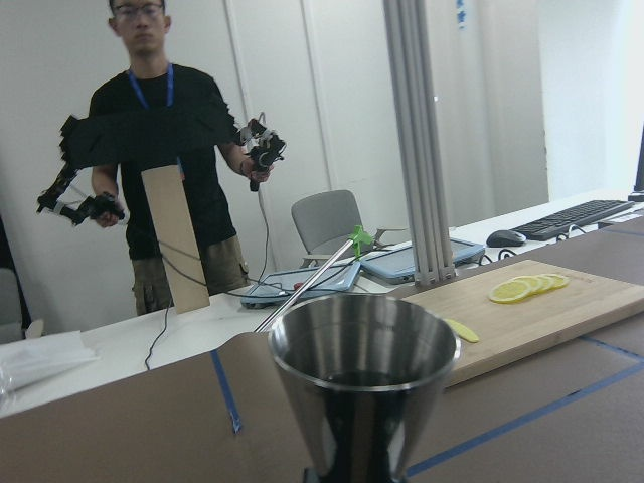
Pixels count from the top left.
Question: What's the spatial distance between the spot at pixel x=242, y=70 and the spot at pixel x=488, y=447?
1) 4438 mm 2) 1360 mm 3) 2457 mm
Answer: 3) 2457 mm

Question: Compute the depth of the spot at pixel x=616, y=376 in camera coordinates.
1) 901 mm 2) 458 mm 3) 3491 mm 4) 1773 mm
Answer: 2) 458 mm

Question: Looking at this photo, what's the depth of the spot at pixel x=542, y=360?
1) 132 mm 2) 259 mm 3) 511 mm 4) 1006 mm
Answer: 3) 511 mm

